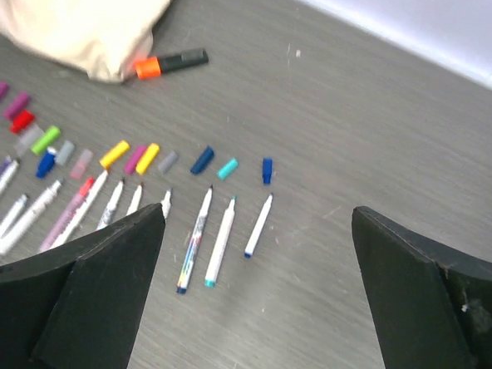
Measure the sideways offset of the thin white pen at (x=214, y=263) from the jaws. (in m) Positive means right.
-0.053

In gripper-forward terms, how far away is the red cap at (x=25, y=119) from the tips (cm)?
25.0

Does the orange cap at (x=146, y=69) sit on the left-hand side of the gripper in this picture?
Yes

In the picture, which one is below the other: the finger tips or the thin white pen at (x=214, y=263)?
The thin white pen at (x=214, y=263)

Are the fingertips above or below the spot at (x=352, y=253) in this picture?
Above

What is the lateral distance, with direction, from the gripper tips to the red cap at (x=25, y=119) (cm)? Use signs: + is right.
-31.4

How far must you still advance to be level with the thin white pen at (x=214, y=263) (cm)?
8.2

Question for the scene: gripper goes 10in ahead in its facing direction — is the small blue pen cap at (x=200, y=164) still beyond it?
No

